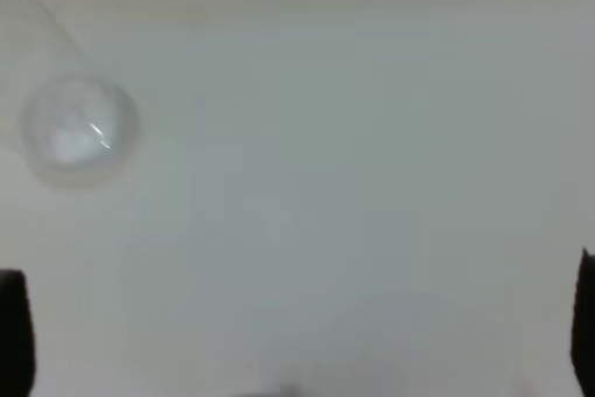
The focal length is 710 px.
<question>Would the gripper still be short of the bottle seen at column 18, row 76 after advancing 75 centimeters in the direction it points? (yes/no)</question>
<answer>no</answer>
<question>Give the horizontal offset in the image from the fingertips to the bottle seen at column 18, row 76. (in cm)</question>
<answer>Maybe 15 centimeters to the left.</answer>
